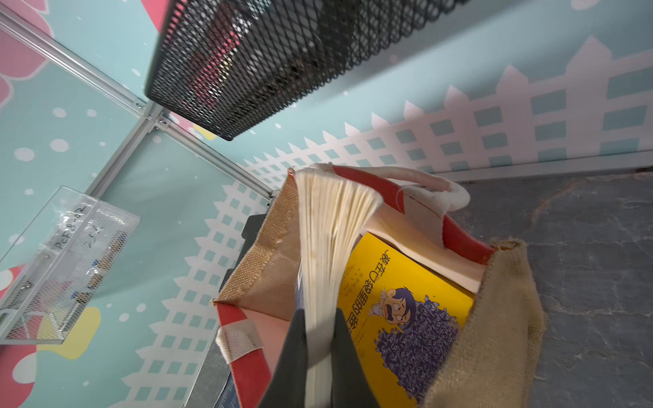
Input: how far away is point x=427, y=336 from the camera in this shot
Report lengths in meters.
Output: 0.25 meters
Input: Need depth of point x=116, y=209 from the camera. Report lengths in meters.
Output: 0.49 meters
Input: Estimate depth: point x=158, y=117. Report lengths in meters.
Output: 0.63 meters
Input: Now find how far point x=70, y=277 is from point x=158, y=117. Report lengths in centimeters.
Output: 40 centimeters
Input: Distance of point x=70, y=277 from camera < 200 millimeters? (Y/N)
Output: N
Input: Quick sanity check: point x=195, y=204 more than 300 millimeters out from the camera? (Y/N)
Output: Y
